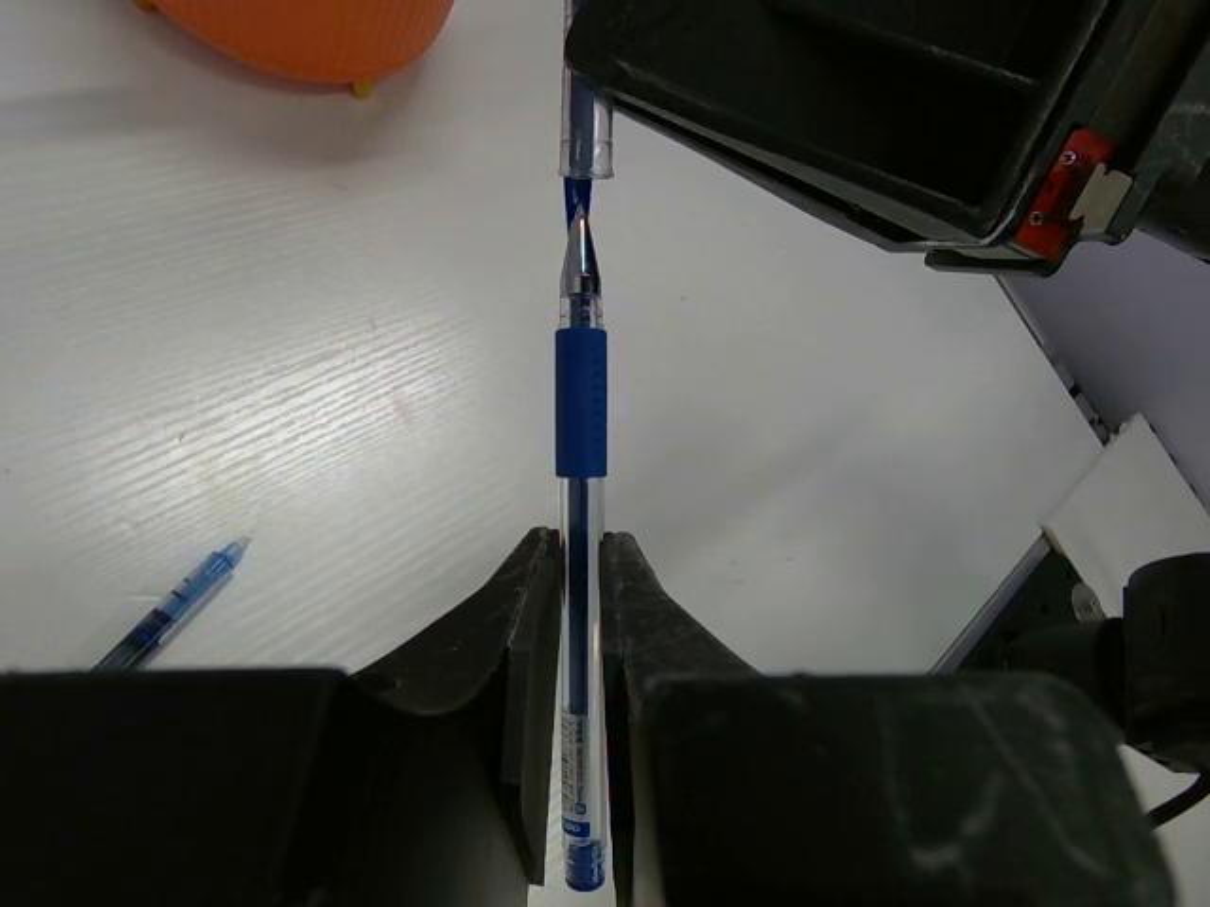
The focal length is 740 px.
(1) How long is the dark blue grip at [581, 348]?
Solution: 2.8 centimeters
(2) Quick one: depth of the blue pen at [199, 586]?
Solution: 24.4 centimeters
